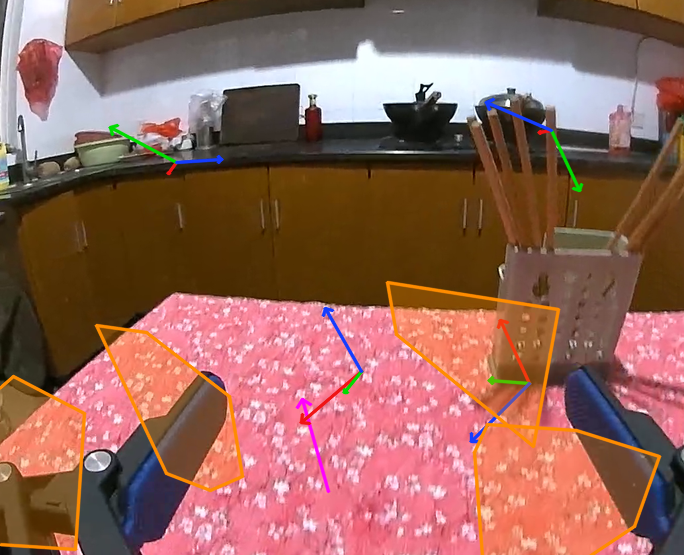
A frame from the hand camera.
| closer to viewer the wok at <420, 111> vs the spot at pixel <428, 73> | the wok at <420, 111> |
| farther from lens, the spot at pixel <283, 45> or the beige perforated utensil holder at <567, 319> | the spot at pixel <283, 45> |
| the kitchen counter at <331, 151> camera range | 150 centimeters |
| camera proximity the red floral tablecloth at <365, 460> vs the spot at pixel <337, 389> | the red floral tablecloth at <365, 460> |
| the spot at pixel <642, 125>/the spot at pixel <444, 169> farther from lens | the spot at pixel <642, 125> |
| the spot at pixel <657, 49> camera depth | 146 centimeters |
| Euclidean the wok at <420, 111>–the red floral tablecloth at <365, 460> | 145 centimeters |
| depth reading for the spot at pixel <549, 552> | 19 centimeters |
